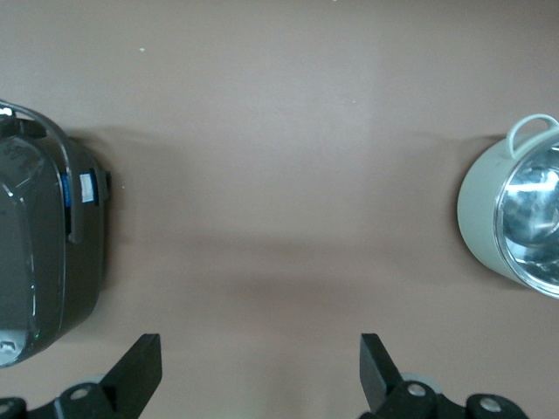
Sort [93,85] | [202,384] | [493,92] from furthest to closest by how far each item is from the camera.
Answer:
[202,384] → [93,85] → [493,92]

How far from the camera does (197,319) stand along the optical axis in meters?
0.649

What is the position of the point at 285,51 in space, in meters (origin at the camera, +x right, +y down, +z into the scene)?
(0.005, -0.275, 0.573)

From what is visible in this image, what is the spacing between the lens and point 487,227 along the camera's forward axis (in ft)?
1.599

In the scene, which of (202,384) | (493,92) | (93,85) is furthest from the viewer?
(202,384)

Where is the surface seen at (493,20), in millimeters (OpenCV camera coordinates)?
(345, -315, 548)

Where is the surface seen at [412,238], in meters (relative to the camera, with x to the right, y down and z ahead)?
(0.233, 0.046, 0.605)

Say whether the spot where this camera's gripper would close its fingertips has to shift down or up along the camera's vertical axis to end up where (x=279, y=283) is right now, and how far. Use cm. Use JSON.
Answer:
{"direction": "down", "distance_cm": 6.8}

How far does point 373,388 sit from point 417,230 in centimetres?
51.0

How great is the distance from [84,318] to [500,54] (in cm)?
83.9

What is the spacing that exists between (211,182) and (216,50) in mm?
227

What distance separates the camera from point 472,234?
0.539m

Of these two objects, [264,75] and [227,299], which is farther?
[227,299]

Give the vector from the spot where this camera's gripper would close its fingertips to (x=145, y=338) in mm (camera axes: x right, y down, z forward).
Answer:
(-58, 0, 4)

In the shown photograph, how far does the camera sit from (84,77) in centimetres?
59.8

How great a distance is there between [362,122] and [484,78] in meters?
0.213

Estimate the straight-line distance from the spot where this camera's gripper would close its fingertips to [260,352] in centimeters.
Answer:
52.9

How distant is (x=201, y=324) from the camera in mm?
650

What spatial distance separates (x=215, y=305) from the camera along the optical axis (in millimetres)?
643

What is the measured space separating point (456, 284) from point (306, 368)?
0.322 meters

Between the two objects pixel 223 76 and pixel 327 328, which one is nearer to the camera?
pixel 223 76

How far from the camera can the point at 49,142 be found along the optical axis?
0.500m

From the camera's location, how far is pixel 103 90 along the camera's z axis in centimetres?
59.9

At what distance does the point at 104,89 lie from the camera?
1.965ft

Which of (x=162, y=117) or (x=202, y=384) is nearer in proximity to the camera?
(x=162, y=117)

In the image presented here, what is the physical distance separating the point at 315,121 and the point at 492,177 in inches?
11.28

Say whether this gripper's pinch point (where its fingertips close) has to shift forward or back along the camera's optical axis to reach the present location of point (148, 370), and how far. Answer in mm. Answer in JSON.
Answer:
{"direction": "back", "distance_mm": 22}
